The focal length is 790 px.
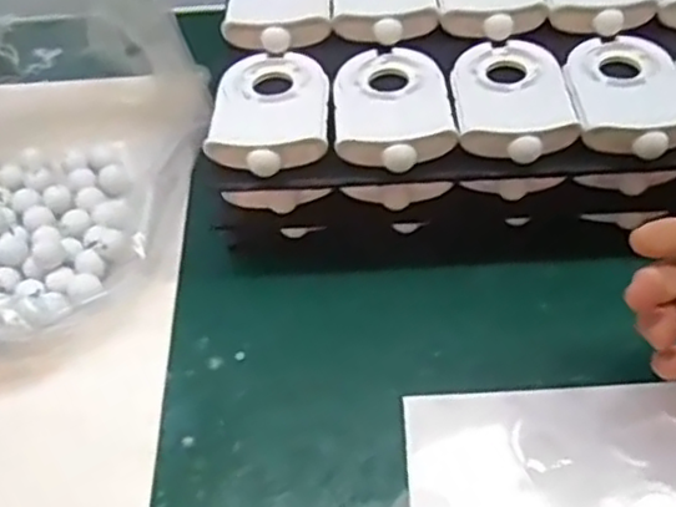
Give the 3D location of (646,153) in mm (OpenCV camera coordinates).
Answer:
(148, -48, 372)

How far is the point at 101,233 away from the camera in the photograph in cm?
44.8

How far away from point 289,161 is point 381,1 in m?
0.131

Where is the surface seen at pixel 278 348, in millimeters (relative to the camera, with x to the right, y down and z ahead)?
(-30, 49, 407)

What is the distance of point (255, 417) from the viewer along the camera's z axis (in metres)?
0.385

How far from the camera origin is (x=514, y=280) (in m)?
0.418

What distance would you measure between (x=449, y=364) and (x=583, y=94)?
0.153 metres

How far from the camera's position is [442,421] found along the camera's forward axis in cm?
36.8

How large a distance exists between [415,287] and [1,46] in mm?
331

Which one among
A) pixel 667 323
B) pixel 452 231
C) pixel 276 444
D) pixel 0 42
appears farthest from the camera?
pixel 0 42

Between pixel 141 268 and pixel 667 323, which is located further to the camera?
pixel 141 268

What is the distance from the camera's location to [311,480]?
36.3 centimetres

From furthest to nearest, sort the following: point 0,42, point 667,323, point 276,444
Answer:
point 0,42 > point 276,444 > point 667,323

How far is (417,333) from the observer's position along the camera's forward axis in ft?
1.328

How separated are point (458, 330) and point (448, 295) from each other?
2.2 centimetres

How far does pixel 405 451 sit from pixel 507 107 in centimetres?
17.5

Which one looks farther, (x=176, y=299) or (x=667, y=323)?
(x=176, y=299)

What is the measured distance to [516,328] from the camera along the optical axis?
40.2 centimetres

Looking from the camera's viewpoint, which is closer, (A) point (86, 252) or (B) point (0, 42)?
(A) point (86, 252)

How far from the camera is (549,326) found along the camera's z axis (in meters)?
0.398

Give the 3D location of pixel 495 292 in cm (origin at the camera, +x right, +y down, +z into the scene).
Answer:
(8.4, 2.1, 41.5)

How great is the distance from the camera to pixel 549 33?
44.4cm

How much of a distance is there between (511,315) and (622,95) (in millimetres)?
125
